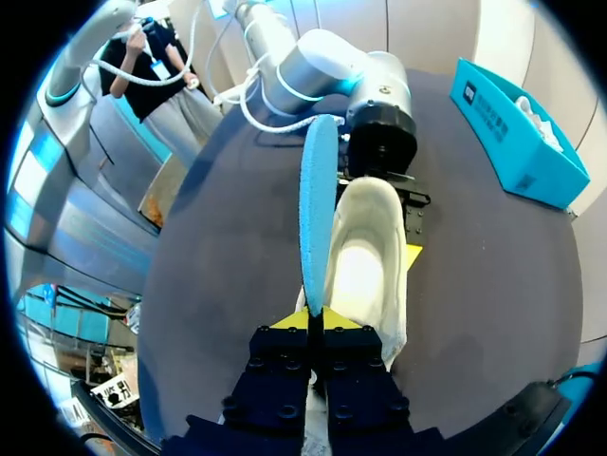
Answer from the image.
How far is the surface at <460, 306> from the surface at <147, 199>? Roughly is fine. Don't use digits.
Two hundred forty-two centimetres.
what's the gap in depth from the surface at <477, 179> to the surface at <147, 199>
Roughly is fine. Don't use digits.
One hundred twenty-seven centimetres.
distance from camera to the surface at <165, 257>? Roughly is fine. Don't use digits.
Twenty-seven centimetres.
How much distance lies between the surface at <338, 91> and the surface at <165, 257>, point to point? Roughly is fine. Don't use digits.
Forty centimetres.
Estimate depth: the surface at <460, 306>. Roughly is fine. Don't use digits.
Nineteen centimetres.
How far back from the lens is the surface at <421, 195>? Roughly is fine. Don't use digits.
Twenty centimetres.
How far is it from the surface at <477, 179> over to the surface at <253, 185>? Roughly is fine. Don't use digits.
Thirty-nine centimetres.
